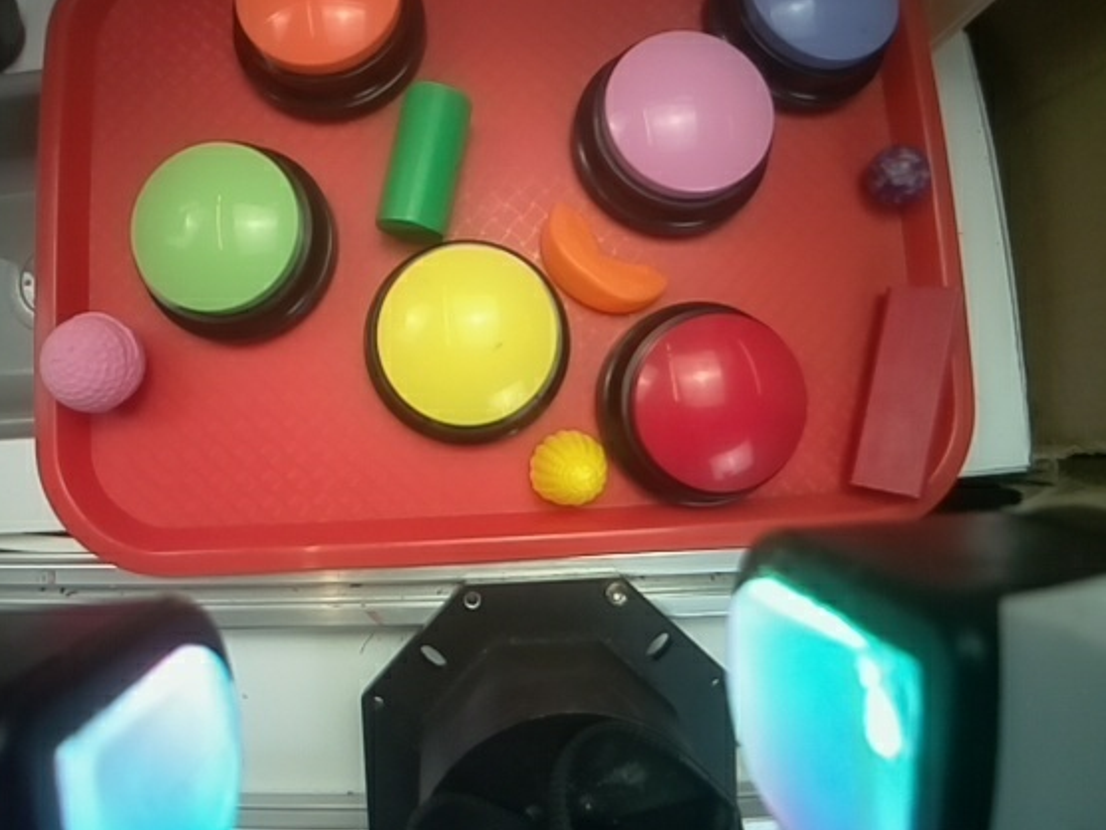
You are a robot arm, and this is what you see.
| pink button (x, y) | (686, 112) |
| the pink ball width (real) | 4.3 cm |
| the tray at (278, 515) z distance from camera | 28.4 cm |
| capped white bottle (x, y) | not visible |
